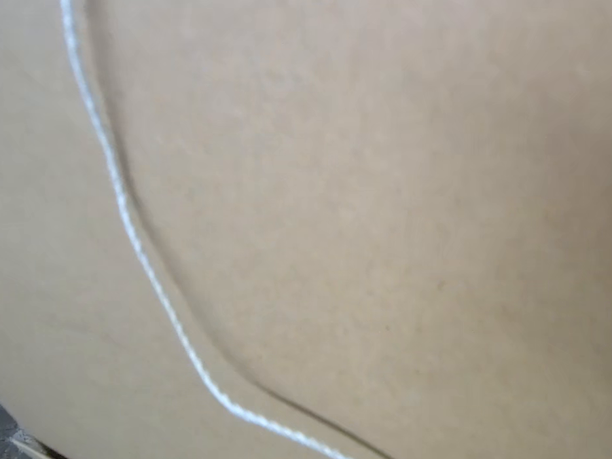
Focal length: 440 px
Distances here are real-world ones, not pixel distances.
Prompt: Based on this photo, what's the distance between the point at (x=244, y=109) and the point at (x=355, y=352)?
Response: ~4.0 centimeters

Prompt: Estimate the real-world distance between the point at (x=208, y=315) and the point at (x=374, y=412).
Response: ~3.9 centimeters

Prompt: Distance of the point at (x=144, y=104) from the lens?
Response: ~7.9 centimeters

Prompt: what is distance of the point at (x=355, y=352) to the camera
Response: ~7.5 centimeters

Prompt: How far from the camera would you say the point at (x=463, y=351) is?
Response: ~6.2 centimeters

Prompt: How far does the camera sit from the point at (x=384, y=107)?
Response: ~5.5 centimeters

